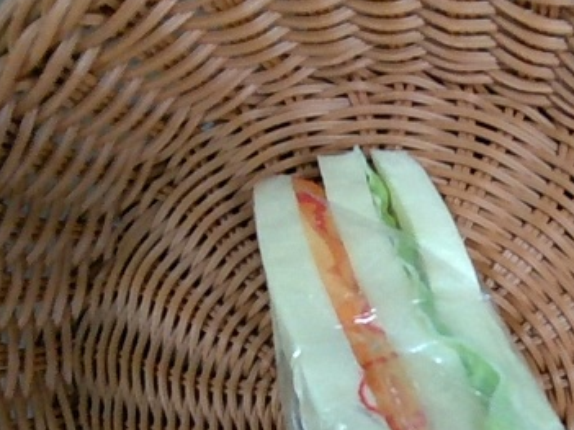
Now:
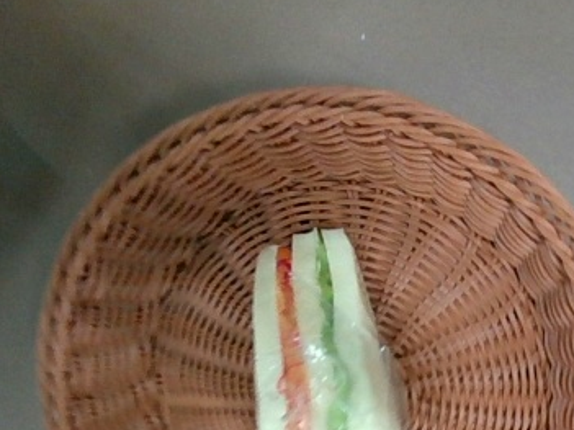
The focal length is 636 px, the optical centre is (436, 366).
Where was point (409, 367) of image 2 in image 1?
hidden
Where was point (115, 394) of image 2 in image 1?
out of view
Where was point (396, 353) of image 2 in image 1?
hidden
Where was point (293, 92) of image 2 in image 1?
out of view
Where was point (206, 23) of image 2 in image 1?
out of view
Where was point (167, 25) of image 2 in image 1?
out of view
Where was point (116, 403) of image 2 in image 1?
out of view
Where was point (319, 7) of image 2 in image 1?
out of view
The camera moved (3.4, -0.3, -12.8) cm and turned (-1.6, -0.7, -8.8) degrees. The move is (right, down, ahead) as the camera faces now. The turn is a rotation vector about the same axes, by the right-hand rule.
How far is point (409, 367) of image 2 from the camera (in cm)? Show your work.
Same point in image 1: hidden, so can't triangulate
Estimated depth ~ 33.2 cm
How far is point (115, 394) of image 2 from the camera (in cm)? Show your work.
Same point in image 1: out of view, so can't triangulate
Estimated depth ~ 33.7 cm
